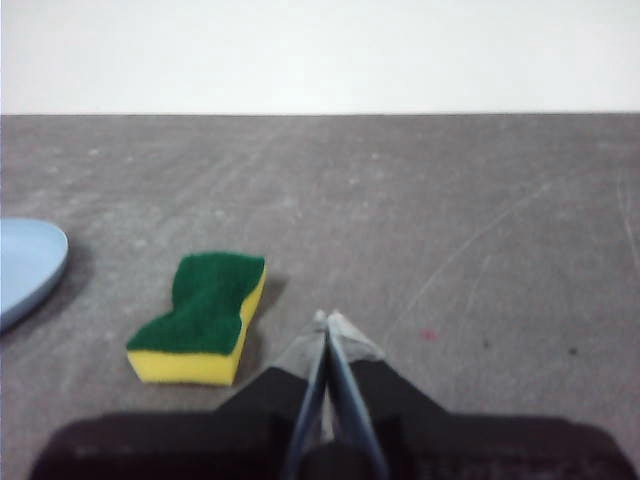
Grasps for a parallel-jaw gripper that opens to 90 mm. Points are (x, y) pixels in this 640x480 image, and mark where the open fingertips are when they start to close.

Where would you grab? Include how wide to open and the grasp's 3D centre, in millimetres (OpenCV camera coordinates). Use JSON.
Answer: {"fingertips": [[169, 297], [262, 333]], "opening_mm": 90, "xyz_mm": [-84, 55, 327]}

